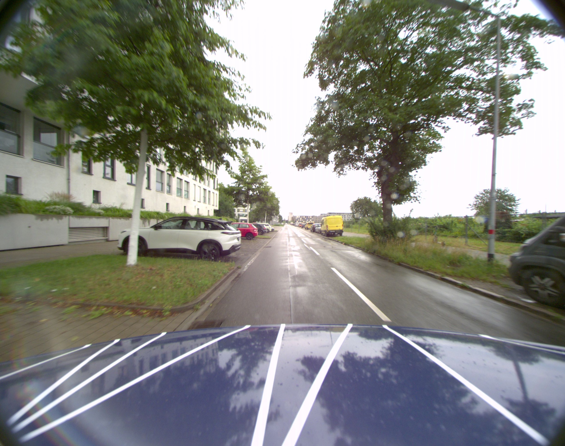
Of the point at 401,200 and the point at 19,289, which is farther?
the point at 401,200

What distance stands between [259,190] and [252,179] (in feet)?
4.02

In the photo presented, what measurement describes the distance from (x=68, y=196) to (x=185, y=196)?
14591 millimetres

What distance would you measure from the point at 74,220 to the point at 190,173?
7.91 metres

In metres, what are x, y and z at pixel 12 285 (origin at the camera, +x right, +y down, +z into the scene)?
(-5.62, 1.26, 4.11)

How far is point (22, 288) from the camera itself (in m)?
3.98

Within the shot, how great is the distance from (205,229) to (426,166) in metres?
10.9

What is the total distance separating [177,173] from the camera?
6.74 m

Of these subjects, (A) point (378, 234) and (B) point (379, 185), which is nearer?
(A) point (378, 234)

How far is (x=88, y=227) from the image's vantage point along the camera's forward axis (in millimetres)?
9904

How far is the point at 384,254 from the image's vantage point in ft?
30.0

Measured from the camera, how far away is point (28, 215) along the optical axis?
7.66 m

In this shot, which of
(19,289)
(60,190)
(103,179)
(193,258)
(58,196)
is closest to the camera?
(19,289)

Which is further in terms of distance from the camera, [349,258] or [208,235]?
[349,258]

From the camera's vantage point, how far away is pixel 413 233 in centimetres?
1032

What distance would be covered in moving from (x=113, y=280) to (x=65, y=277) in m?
1.18

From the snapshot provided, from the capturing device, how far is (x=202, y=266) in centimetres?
670

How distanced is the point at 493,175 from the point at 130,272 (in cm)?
1114

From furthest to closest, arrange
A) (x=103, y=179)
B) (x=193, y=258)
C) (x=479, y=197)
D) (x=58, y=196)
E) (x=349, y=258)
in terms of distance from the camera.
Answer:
(x=479, y=197) → (x=103, y=179) → (x=58, y=196) → (x=349, y=258) → (x=193, y=258)

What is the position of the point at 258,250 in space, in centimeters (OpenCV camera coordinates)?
(-147, 153, 1184)

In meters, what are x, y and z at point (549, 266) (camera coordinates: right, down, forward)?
(4.97, 0.77, 3.71)

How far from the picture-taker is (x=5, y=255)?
23.2ft

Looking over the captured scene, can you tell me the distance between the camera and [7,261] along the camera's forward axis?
6.28 meters
